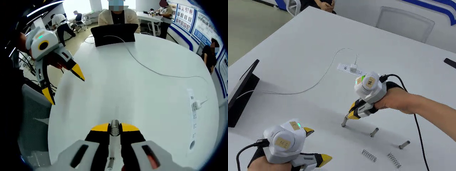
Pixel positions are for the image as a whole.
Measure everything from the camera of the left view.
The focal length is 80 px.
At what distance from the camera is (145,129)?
0.17 m

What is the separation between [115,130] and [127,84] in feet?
0.54

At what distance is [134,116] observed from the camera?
19.5 cm

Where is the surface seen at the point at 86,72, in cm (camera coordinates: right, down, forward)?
(-11.5, -6.1, 27.7)

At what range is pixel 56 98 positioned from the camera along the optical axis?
0.23 m

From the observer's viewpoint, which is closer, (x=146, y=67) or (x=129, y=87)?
(x=129, y=87)

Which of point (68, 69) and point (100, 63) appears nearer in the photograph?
point (68, 69)

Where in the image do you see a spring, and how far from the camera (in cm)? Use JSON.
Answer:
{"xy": [114, 127], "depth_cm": 10.5}

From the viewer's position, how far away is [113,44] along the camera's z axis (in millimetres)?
359

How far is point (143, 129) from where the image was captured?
0.577 feet

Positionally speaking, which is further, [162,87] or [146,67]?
[146,67]

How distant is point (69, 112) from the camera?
0.683 feet

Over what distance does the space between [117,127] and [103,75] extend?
198 millimetres

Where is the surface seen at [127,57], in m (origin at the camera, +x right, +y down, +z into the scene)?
(0.053, -0.134, 0.301)

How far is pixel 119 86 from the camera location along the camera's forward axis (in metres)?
0.24

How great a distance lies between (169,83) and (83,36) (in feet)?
9.99

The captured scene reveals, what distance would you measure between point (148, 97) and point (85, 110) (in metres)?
0.20

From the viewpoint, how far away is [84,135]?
0.577 ft
